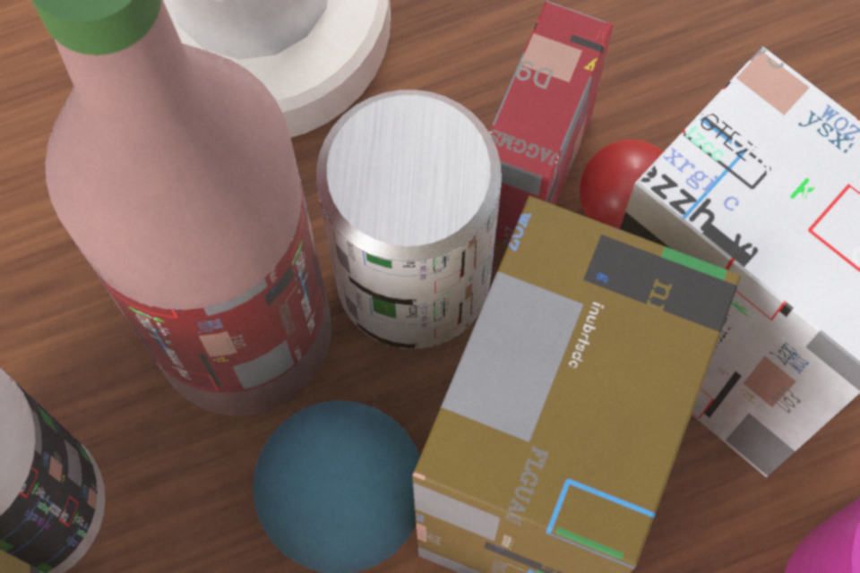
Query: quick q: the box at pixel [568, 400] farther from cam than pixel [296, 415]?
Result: No
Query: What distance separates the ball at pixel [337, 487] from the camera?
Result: 21.6 in
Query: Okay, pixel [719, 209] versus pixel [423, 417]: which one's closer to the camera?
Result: Pixel [719, 209]
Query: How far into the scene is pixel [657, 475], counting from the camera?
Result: 17.4 in
